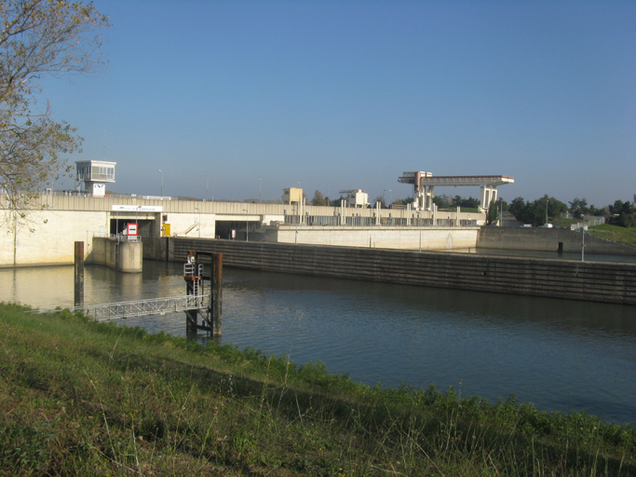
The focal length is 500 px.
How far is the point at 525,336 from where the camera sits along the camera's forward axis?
22.9 meters

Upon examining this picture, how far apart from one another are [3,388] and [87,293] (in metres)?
27.0

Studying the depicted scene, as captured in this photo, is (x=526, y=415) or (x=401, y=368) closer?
(x=526, y=415)

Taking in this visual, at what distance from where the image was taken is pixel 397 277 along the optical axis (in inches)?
1549

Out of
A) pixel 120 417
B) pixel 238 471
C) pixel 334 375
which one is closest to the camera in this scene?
pixel 238 471

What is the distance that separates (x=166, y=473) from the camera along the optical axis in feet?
15.3

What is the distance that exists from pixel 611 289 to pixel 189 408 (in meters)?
31.5

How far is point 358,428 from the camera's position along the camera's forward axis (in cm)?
698

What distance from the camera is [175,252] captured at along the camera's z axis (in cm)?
5069

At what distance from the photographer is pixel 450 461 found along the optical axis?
5.46m

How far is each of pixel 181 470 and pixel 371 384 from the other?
425 inches

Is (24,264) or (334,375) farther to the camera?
(24,264)

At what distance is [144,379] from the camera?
7.72 metres

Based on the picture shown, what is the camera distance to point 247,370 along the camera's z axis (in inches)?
504

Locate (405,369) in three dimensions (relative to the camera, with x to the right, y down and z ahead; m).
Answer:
(2.95, 4.41, 16.92)

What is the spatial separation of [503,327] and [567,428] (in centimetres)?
1564

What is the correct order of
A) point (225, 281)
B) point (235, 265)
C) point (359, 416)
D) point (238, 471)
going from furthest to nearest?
point (235, 265) > point (225, 281) > point (359, 416) > point (238, 471)

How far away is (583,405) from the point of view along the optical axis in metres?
14.0

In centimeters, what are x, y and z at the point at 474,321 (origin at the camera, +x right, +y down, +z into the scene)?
(806, 429, 2589)

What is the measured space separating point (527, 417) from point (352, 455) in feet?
21.8

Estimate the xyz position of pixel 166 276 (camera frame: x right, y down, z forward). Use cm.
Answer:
(-1247, 310, 4128)

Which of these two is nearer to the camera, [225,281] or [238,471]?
[238,471]

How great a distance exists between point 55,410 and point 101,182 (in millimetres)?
57437
